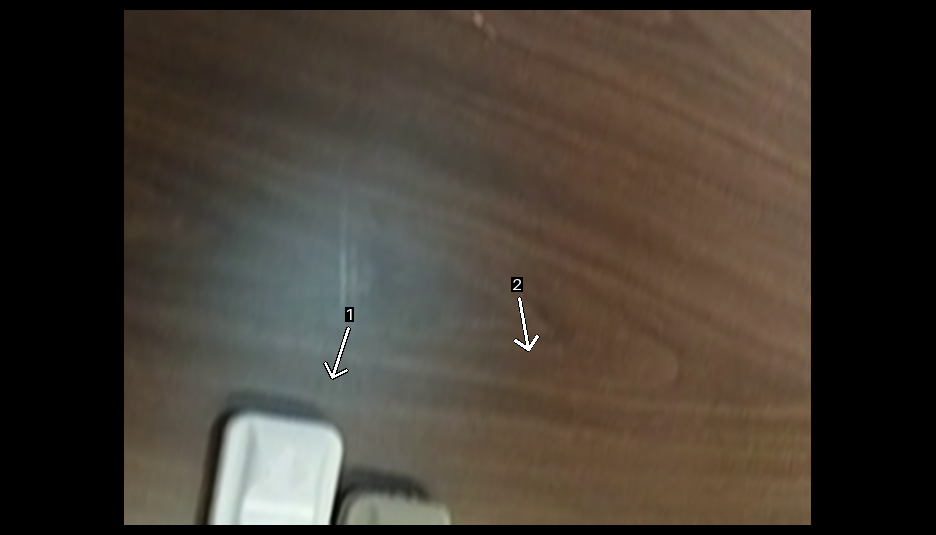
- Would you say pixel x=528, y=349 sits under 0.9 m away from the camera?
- yep
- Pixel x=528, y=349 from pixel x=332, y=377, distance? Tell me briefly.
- Looks like 0.100 m.
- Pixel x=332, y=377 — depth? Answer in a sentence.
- It's about 0.335 m away.
